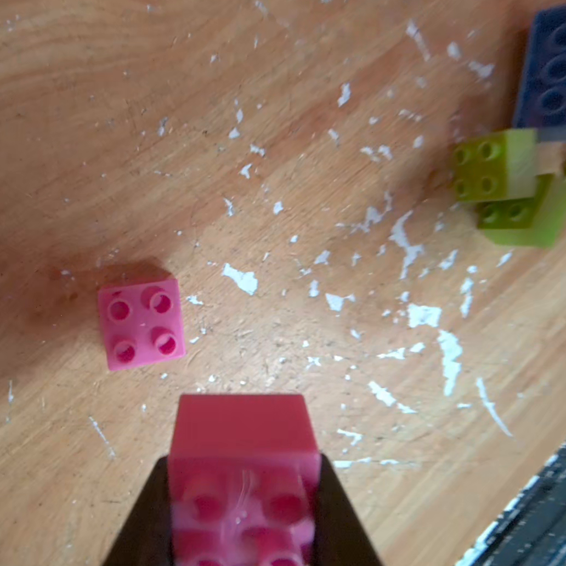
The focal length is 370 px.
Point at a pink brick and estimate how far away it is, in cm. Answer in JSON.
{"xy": [142, 330], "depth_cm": 15.1}
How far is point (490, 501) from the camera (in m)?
0.24
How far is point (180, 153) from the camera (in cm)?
16.6
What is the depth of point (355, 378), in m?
0.20
